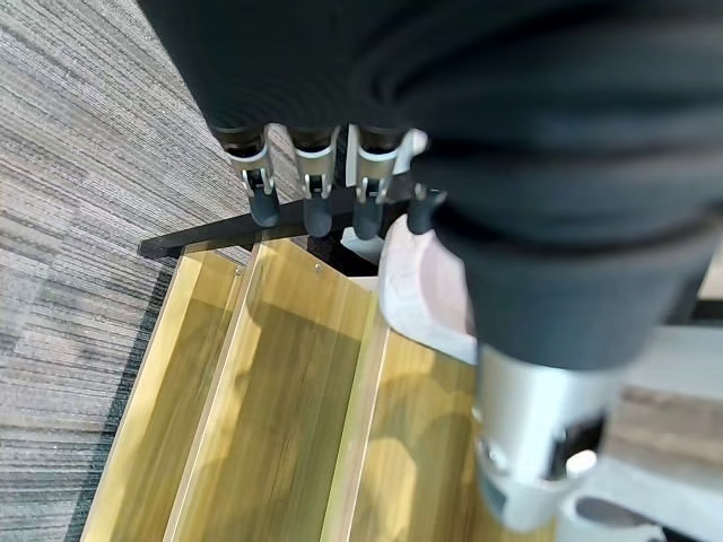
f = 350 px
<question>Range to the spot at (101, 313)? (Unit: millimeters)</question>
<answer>560mm</answer>
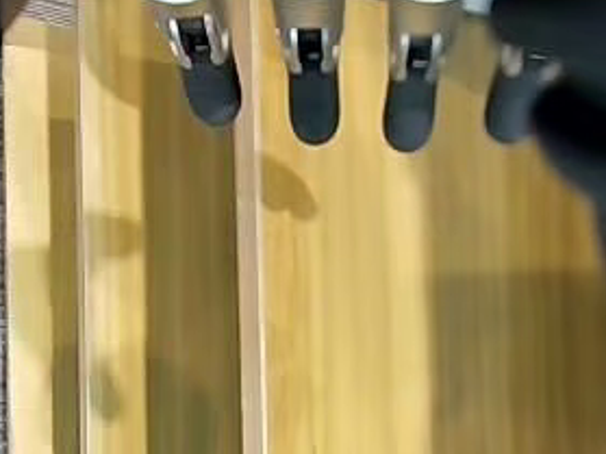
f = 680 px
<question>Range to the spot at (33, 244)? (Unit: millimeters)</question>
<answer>585mm</answer>
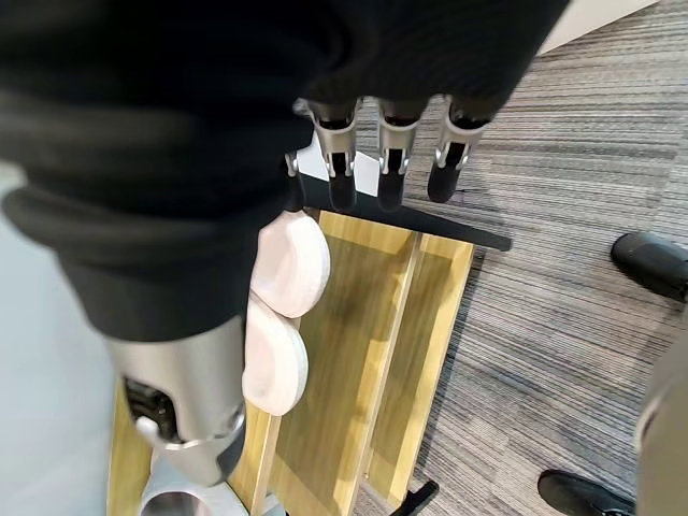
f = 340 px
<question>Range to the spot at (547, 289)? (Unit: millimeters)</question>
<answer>542mm</answer>
